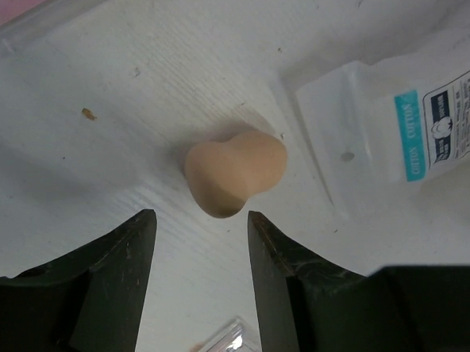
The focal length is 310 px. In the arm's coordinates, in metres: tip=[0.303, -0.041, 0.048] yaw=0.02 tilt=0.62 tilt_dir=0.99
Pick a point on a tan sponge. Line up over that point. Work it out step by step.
Tan sponge: at (235, 170)
Going straight down, the gripper lands at: (182, 193)
Error right in the image: about 0.016 m
Error up in the image: about 0.023 m
Image right, in the arm's axes = (cos(yaw), sin(yaw)) = (cos(0.02), sin(0.02)) = (1.000, 0.020)
Image up, in the arm's axes = (-sin(yaw), cos(yaw)) = (-0.020, 1.000)
Move = error right * image right + error up * image up = 0.016 * (1.000, 0.020) + 0.023 * (-0.020, 1.000) = (0.016, 0.023) m
Target = tip + move = (0.303, -0.041) + (0.016, 0.023) = (0.319, -0.018) m
Distance to move = sqrt(0.016^2 + 0.023^2) = 0.028 m
Already lined up (within 0.02 m)? 0.028 >= 0.02, so no
